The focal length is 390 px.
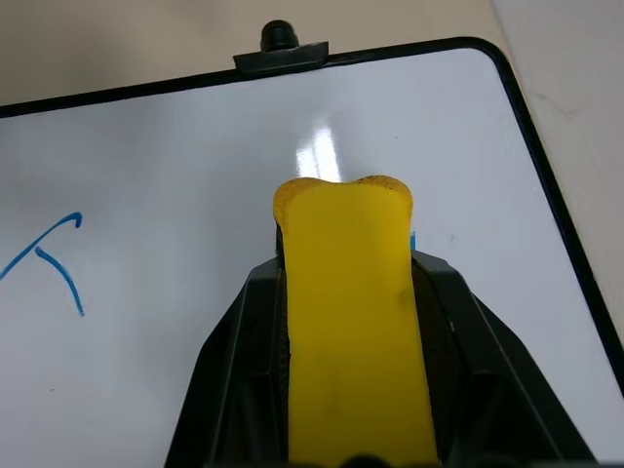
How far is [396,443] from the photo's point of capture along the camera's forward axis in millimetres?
70

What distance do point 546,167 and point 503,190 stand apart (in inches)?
0.93

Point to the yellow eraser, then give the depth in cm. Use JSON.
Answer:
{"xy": [356, 332], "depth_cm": 7.9}

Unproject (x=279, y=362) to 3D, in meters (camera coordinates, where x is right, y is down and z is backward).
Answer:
(-0.005, 0.021, -0.064)

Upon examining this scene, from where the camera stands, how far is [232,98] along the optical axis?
0.131m

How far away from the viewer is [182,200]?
4.82 inches

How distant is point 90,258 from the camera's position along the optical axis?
119mm

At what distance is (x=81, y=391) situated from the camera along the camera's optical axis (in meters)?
0.109

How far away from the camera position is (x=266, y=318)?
7.2 centimetres

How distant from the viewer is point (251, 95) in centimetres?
13.1

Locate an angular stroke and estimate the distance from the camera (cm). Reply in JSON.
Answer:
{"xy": [68, 280], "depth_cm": 11.7}

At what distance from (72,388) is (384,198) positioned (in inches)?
4.03

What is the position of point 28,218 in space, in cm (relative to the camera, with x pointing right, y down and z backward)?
(-8.9, -0.5, -12.1)

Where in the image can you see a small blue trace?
[414, 239]

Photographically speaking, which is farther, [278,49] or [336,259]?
[278,49]

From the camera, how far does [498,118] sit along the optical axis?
134mm

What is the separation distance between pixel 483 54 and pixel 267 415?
0.486 ft

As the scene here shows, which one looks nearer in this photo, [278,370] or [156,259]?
[278,370]

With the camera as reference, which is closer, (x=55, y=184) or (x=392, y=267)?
(x=392, y=267)

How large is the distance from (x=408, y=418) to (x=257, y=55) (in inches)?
4.85
